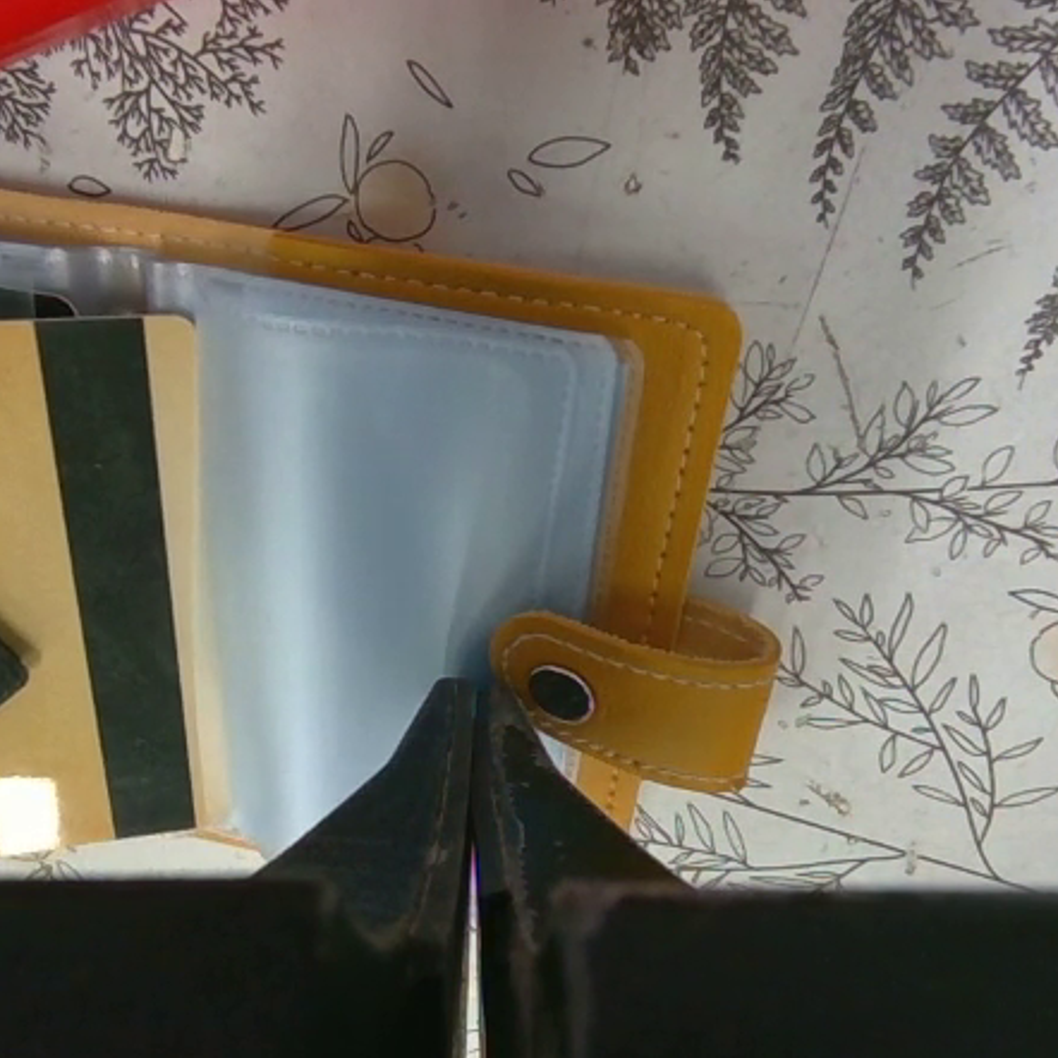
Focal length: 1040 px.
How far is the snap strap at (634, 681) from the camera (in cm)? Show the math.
Real size ≈ 3.6 cm
Edges: (490, 650), (764, 710)
Size in pixels = √((764 - 490)² + (710 - 650)²) = 280 px
Depth = focal length × real size / size in pixels = 1040 × 3.6 / 280 = 13.4 cm
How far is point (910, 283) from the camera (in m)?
0.120
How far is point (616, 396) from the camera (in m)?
0.126
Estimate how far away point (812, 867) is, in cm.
16.0
